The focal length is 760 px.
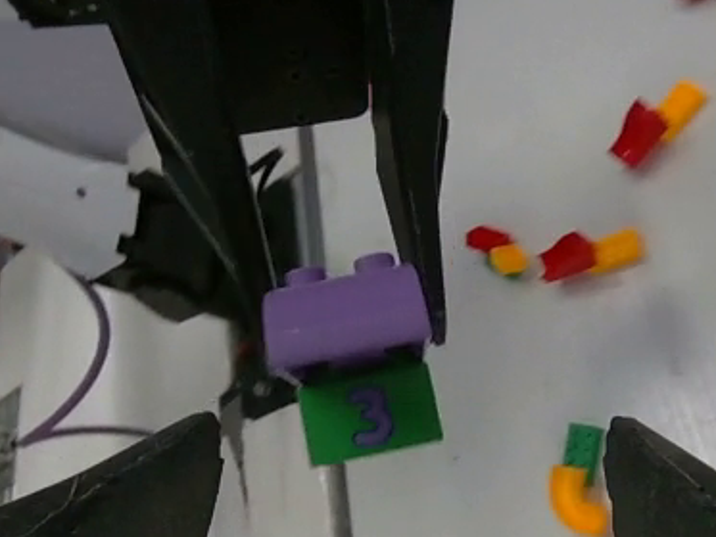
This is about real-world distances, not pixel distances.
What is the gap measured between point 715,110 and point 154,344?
21.94 inches

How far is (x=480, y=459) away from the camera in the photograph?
17.18 inches

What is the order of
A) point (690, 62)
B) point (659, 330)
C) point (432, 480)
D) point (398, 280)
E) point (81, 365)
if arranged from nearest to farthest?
point (398, 280), point (659, 330), point (690, 62), point (432, 480), point (81, 365)

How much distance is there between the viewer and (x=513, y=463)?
0.419 m

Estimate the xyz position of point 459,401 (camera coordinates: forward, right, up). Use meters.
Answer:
(0.463, 0.064, -0.083)

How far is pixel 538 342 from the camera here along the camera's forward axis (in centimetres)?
43.4

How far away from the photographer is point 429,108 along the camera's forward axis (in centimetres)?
17.1

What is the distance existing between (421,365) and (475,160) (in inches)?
14.70

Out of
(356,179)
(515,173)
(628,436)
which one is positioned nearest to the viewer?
(628,436)

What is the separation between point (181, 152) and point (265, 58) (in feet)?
0.154

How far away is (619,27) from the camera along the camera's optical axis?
466 mm

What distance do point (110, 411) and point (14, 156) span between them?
382mm

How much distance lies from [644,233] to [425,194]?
0.900ft

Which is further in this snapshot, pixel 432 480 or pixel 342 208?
pixel 342 208

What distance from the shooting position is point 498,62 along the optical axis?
1.756 ft

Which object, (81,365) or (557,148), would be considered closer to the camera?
(557,148)

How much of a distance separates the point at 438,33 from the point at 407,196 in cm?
3.6

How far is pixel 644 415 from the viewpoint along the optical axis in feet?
1.220

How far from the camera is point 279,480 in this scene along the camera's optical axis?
1.812ft

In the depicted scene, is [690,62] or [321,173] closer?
[690,62]

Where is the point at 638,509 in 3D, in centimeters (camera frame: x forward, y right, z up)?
(11.6, 4.5, -3.9)

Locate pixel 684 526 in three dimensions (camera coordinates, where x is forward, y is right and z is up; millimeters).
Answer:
(93, 43, -34)

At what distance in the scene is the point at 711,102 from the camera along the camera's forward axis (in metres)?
0.403
